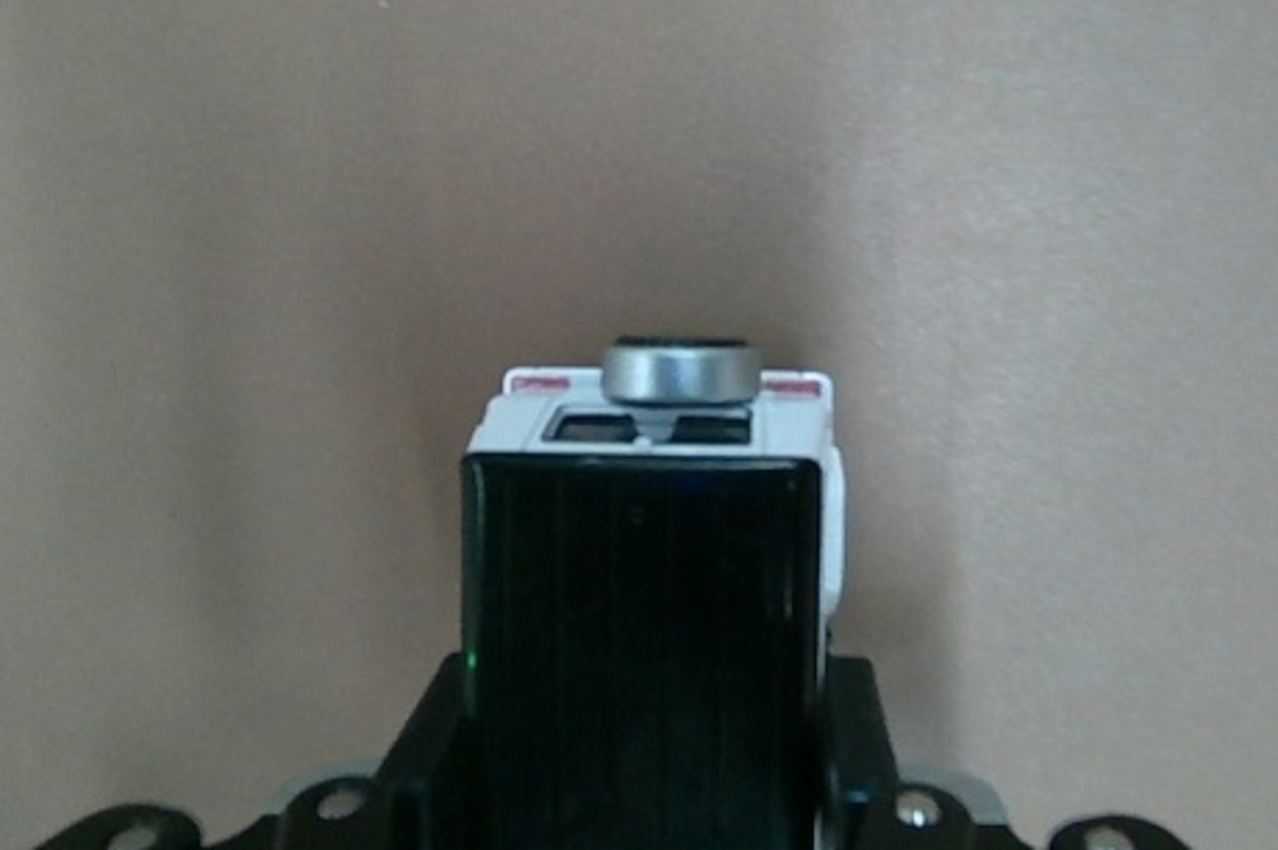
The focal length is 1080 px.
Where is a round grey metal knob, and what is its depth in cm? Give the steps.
Position in the image: (645, 368)
Opposite edges: (604, 372), (759, 372)
Apparent span = 759 - 604 = 155 px
Actual span ≈ 2.0 cm
Depth = focal length × actual span / apparent span = 1080 × 2.0 / 155 = 13.9 cm
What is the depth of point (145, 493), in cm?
17.7
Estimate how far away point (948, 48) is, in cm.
17.1
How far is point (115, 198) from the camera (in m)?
0.174
